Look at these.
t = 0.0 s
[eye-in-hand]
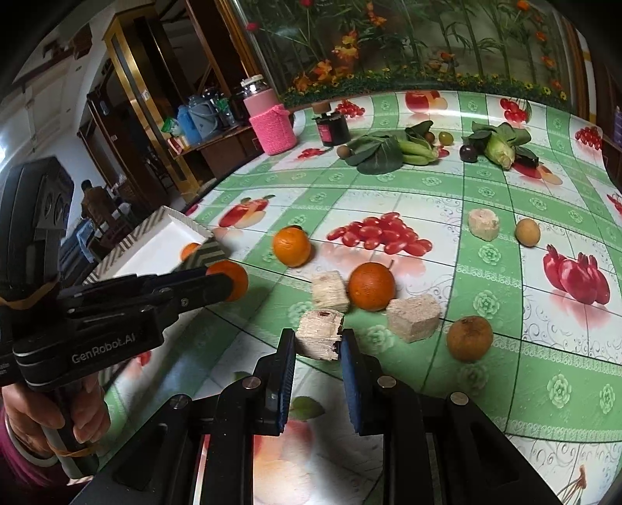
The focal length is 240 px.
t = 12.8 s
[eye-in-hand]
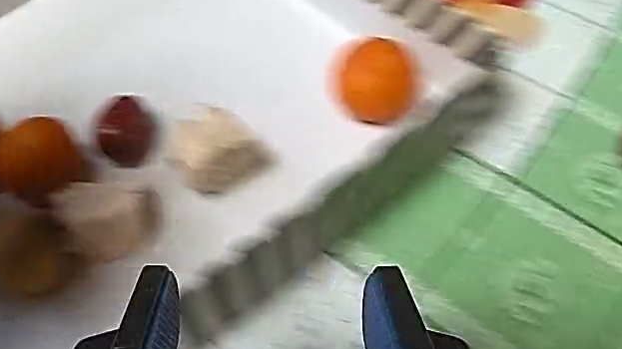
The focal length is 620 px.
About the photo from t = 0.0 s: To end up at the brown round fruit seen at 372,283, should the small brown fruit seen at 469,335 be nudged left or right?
left
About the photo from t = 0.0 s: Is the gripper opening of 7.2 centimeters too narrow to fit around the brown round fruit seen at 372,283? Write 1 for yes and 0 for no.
0
